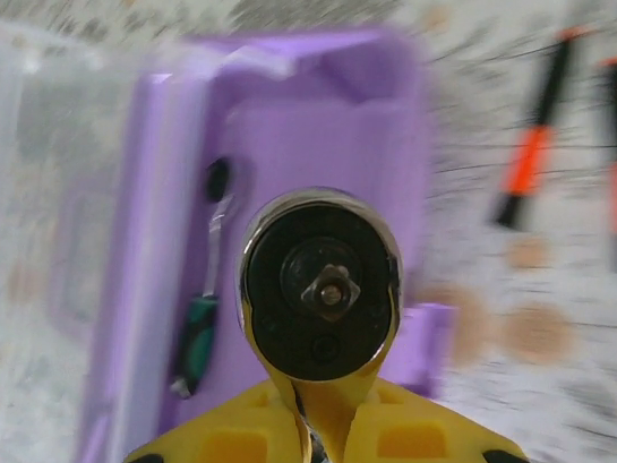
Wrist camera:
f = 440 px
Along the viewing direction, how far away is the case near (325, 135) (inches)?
Around 10.1 inches.

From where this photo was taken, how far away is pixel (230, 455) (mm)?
Around 69 millimetres.

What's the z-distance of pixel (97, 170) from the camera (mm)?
Around 348 millimetres.

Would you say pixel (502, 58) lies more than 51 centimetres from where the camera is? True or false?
False.

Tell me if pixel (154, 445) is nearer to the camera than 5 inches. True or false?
True.

